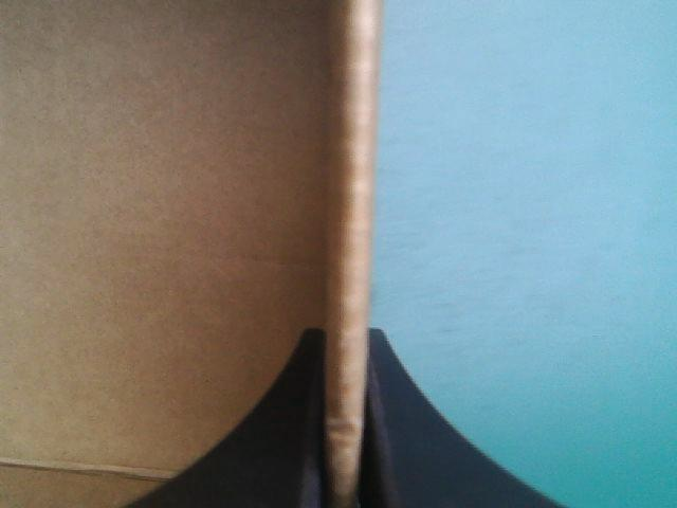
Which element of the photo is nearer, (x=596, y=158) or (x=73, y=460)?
(x=73, y=460)

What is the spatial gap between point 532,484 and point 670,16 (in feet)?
0.816

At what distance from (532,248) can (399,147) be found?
85 mm

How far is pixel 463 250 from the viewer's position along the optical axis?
0.258 meters

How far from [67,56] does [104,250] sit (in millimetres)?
70

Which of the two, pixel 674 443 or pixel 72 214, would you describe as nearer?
pixel 72 214

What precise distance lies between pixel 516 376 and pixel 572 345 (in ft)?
0.111

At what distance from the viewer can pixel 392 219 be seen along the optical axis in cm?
25.2

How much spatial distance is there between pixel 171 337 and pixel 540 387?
0.605 ft

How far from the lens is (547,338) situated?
10.54 inches

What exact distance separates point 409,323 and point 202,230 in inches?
4.52

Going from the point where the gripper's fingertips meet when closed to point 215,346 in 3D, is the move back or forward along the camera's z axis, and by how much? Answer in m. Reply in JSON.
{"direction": "forward", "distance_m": 0.077}

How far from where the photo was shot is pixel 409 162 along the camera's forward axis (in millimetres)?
251

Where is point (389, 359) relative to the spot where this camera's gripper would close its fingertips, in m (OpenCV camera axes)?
(0.009, -0.006, -0.019)

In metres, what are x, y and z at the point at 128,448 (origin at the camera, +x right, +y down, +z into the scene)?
(-0.081, 0.085, 0.205)

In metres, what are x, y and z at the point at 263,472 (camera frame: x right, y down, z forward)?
(-0.009, 0.031, 0.066)

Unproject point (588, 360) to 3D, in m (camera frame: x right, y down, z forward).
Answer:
(0.130, 0.068, 0.272)

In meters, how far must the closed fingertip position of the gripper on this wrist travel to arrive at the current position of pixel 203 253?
0.092

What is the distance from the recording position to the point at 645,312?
0.908 ft

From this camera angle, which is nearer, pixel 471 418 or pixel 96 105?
pixel 96 105

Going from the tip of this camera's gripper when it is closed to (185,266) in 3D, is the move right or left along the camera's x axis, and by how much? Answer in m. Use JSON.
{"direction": "left", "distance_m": 0.058}

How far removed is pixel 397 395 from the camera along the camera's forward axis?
0.089 meters

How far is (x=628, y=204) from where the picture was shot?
10.70 inches

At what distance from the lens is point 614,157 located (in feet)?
0.882

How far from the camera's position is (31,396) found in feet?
0.662
